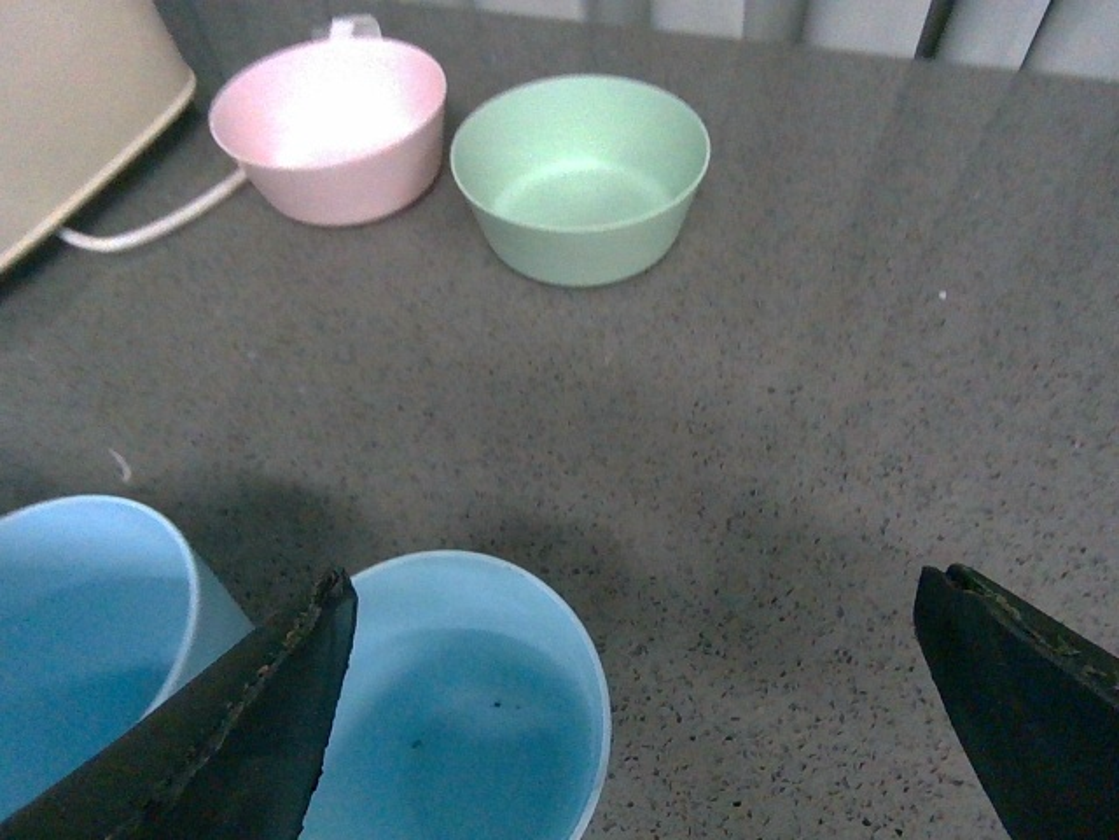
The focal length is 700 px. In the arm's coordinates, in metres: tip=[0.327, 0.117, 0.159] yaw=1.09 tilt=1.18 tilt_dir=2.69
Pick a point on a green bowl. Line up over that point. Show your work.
Green bowl: pixel (577, 170)
Spot straight below the gripper: (615, 698)
Offset right in the image ≈ -0.009 m
Offset up in the image ≈ 0.288 m
Image right, in the arm's axes = (cos(yaw), sin(yaw)) = (cos(1.09), sin(1.09)) = (0.462, 0.887)
Image up, in the arm's axes = (-sin(yaw), cos(yaw)) = (-0.887, 0.462)
Move = offset right × image right + offset up × image up = -0.009 × (0.462, 0.887) + 0.288 × (-0.887, 0.462) = (-0.260, 0.125) m
New position = tip + move = (0.327, 0.117) + (-0.260, 0.125) = (0.067, 0.242) m
Distance to move = √((-0.260)² + 0.125²) = 0.288 m
Lined up already (within 0.02 m)? 0.288 ≥ 0.02, so no
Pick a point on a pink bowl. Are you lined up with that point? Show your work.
Pink bowl: pixel (333, 123)
Spot straight below the gripper: (615, 698)
Offset right in the image ≈ -0.145 m
Offset up in the image ≈ 0.326 m
Image right, in the arm's axes = (cos(yaw), sin(yaw)) = (cos(1.09), sin(1.09)) = (0.462, 0.887)
Image up, in the arm's axes = (-sin(yaw), cos(yaw)) = (-0.887, 0.462)
Move = offset right × image right + offset up × image up = -0.145 × (0.462, 0.887) + 0.326 × (-0.887, 0.462) = (-0.356, 0.022) m
New position = tip + move = (0.327, 0.117) + (-0.356, 0.022) = (-0.029, 0.139) m
Distance to move = √((-0.356)² + 0.022²) = 0.357 m
Lined up (within 0.02 m)? 0.357 ≥ 0.02, so no
